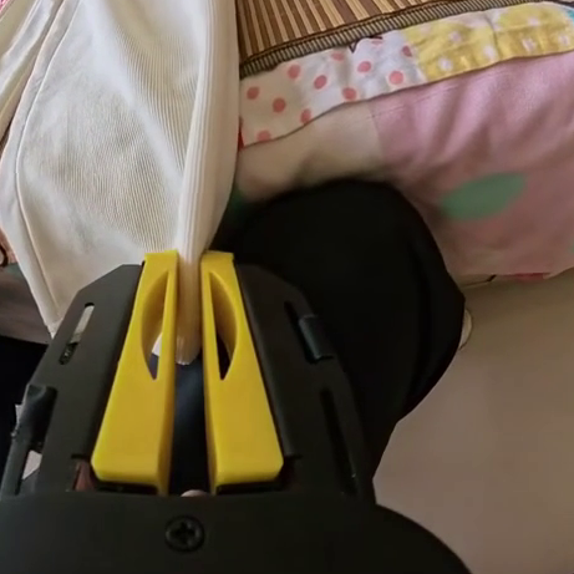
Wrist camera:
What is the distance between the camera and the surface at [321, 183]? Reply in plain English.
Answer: Roughly 0.20 metres.
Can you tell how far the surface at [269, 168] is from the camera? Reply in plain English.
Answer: Estimated at 0.19 metres.
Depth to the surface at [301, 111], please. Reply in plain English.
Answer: I'd estimate 0.18 metres.
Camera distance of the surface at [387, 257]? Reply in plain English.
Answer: The surface at [387, 257] sits about 0.18 metres away.
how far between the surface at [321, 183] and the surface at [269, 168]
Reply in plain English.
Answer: 0.03 metres or so.
